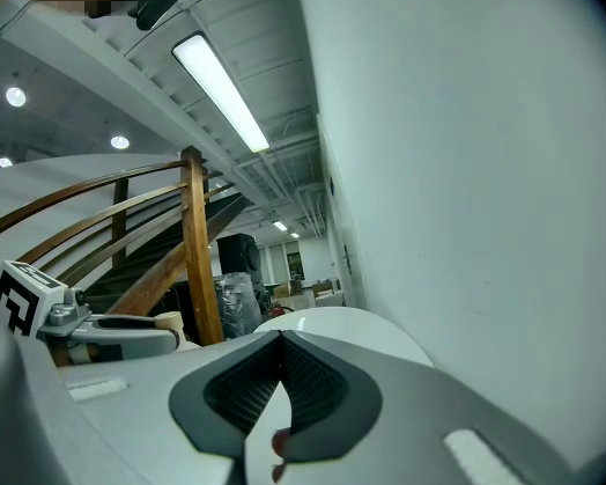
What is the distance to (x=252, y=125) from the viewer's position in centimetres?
125.4

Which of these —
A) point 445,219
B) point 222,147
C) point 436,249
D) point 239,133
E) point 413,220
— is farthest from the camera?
point 222,147

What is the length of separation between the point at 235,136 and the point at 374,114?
1767 mm

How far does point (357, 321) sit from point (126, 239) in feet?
4.096

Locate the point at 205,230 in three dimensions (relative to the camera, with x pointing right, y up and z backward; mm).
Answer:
(-829, 104, -1368)

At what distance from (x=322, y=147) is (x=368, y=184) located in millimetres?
1148

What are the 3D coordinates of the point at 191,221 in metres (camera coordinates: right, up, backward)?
(-0.895, 0.175, -1.257)

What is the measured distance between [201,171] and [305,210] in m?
2.304

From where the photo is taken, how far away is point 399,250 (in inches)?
20.02

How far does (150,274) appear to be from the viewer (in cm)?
89.8

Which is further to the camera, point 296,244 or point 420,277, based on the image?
point 296,244

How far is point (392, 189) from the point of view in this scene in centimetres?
46.3

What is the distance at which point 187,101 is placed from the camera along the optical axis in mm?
1081

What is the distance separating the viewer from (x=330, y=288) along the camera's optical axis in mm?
4641

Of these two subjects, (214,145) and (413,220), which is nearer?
(413,220)

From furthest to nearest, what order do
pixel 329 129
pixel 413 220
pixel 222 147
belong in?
pixel 222 147 > pixel 329 129 > pixel 413 220

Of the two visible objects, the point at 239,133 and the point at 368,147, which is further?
the point at 239,133

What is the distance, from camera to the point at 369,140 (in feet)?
1.691

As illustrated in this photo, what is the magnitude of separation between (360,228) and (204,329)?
4.379 feet

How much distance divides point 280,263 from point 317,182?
224.3cm

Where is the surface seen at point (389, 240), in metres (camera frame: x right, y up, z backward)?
(0.292, 0.009, -0.577)

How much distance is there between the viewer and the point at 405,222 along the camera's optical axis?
0.437 m

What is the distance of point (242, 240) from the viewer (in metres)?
2.573
